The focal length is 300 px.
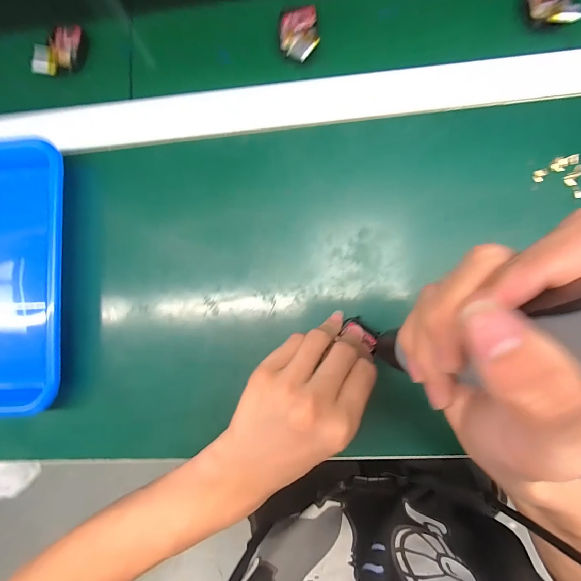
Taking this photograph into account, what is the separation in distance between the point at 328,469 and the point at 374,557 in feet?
0.606

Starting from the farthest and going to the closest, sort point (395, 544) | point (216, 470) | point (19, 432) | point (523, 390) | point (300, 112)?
1. point (300, 112)
2. point (19, 432)
3. point (395, 544)
4. point (216, 470)
5. point (523, 390)

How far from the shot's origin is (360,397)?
0.188m

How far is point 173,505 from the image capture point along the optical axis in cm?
21.6

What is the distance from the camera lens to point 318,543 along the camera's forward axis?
0.805ft

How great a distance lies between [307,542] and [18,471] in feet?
3.746

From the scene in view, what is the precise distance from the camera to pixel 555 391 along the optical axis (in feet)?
0.250

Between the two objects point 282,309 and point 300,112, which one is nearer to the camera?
point 282,309

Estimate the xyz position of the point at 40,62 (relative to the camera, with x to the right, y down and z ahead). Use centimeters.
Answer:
(-24.7, -22.5, 29.6)

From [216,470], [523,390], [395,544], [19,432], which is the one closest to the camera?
[523,390]

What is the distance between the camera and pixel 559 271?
9.1 centimetres

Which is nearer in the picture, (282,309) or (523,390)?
(523,390)

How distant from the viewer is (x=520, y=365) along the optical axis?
0.270 ft

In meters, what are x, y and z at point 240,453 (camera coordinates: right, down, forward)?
(-0.034, 0.110, 0.202)

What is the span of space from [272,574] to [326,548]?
46mm

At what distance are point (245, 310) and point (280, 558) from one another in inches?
7.91

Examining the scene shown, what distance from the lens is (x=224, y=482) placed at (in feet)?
0.670

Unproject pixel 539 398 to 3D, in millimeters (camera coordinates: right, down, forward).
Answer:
(64, 28, 77)

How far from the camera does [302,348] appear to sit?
0.676 ft

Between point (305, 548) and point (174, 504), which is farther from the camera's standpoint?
point (305, 548)

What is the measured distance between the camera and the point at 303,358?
200 millimetres

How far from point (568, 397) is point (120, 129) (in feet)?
1.714

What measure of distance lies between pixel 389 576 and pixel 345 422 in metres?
0.124
